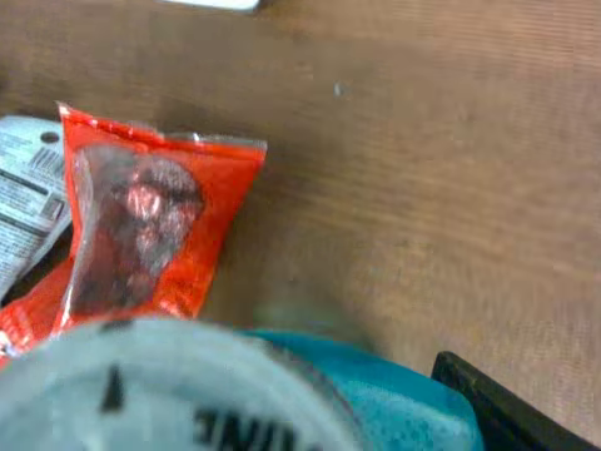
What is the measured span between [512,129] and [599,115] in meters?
0.036

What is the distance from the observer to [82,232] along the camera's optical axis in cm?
18.6

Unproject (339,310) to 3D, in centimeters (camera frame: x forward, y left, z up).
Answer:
(19.3, -1.8, -4.0)

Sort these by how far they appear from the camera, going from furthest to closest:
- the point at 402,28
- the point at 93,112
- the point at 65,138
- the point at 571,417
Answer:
the point at 93,112, the point at 402,28, the point at 65,138, the point at 571,417

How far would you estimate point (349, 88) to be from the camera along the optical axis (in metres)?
0.218

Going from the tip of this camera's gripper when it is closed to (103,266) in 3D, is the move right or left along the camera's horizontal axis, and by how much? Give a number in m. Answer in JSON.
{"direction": "left", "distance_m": 0.077}

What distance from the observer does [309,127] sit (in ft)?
0.713

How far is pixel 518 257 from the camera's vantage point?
0.186m

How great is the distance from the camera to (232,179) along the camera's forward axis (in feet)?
0.595

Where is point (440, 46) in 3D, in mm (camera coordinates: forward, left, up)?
(215, -72, 92)

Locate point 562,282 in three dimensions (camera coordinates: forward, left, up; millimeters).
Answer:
(181, -111, -24)

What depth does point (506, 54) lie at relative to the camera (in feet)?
0.682

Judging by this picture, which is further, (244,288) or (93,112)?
(93,112)

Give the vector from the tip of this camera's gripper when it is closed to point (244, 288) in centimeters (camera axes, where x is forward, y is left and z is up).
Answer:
(10.9, 2.1, 0.3)

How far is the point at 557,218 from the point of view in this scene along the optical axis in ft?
0.613

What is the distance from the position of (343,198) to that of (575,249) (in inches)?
4.01

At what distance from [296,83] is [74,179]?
0.412 ft

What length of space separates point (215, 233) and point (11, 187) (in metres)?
0.117

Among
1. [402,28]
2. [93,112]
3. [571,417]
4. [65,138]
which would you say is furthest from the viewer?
[93,112]

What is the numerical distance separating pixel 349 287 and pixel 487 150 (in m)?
0.092

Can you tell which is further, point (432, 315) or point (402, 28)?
point (402, 28)

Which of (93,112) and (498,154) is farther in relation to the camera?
(93,112)

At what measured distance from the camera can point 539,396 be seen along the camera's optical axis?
0.566ft

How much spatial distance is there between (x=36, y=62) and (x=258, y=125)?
0.569ft

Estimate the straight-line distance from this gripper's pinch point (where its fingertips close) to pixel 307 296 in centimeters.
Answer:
10.3

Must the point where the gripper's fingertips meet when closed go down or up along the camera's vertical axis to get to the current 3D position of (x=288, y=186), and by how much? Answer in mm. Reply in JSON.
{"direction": "up", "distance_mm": 55}

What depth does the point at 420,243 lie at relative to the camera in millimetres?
194
